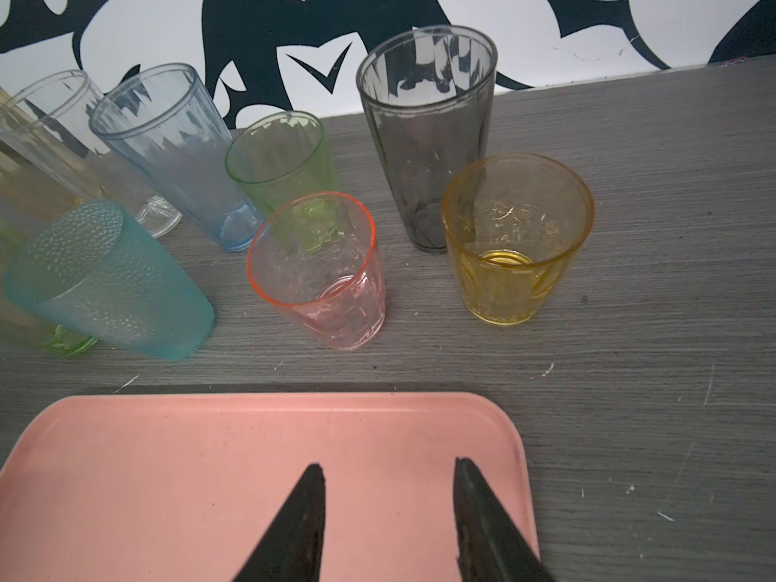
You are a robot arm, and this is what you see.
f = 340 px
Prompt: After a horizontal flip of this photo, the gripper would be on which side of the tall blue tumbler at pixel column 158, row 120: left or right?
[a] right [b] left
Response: b

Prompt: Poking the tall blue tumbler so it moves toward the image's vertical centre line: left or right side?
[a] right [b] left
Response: b

